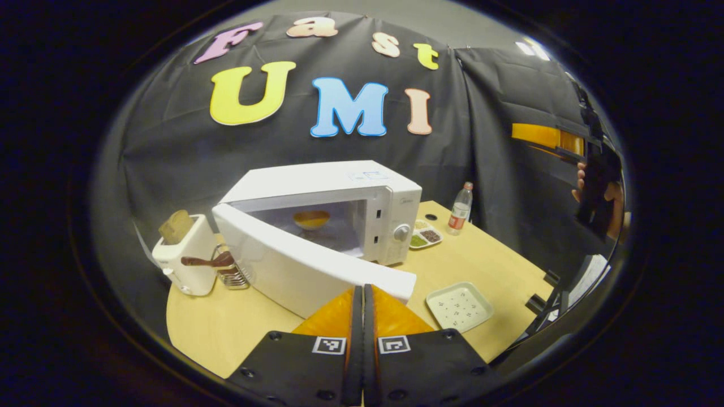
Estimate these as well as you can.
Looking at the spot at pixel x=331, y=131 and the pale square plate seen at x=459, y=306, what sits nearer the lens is the pale square plate seen at x=459, y=306.
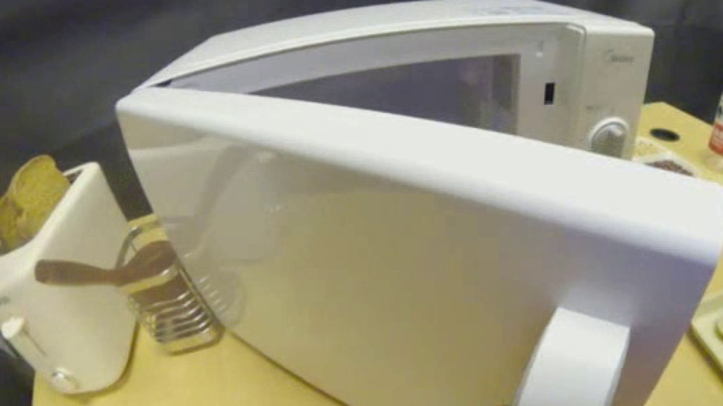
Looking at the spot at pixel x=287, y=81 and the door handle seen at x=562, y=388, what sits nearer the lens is the door handle seen at x=562, y=388.
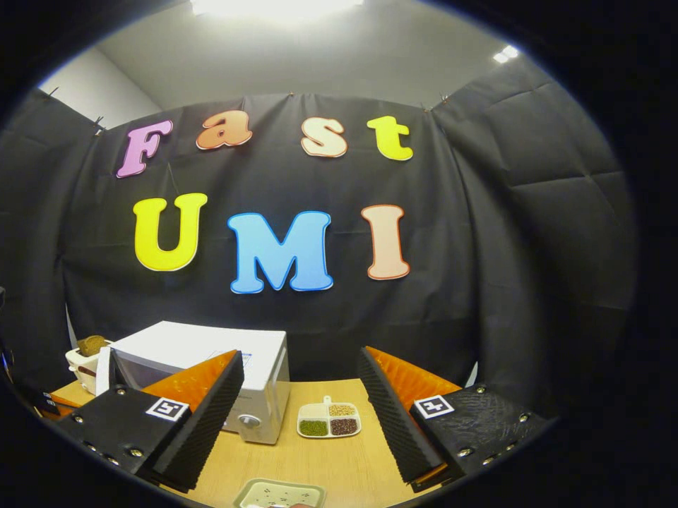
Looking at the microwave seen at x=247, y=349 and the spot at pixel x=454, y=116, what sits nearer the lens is the microwave seen at x=247, y=349.
